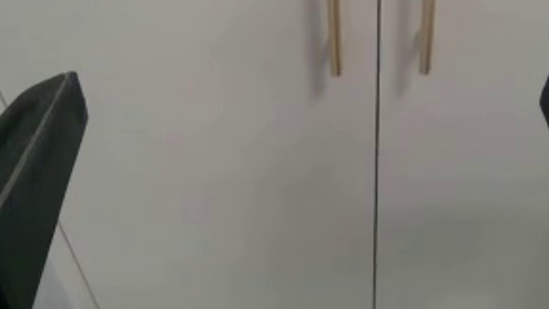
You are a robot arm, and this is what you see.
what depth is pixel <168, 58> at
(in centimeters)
61.1 cm
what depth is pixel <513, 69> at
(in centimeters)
59.3 cm
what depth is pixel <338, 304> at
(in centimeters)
87.7 cm
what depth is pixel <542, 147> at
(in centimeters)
65.5 cm
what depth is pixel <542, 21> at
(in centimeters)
55.5 cm
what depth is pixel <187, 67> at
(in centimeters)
61.7 cm
